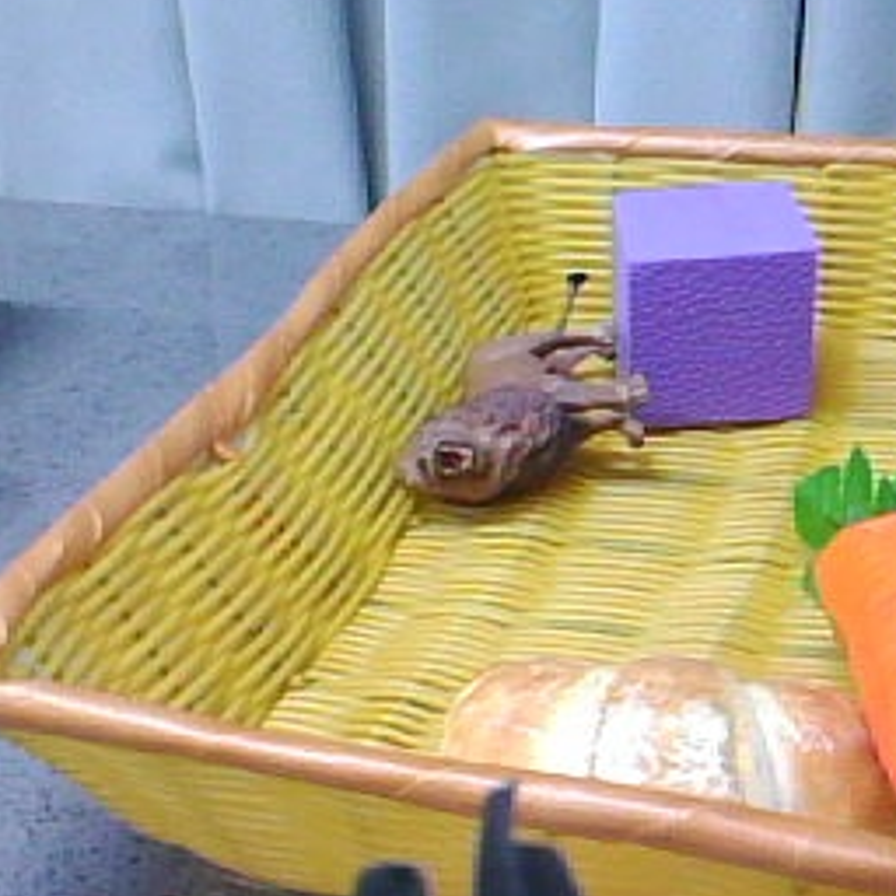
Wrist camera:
If you extend the line from the purple cube at (712, 260) through the brown toy animal beyond the brown toy animal, does it keep heading right or left horizontally?
A: right
B: left
Answer: B
If the camera were pointing due north, would the brown toy animal be east or west of the purple cube at (712, 260)?
A: east
B: west
Answer: B
Is the horizontal gap from the yellow basket at (246, 631) to the left edge bigger than half the image width?
A: yes
B: no
Answer: B
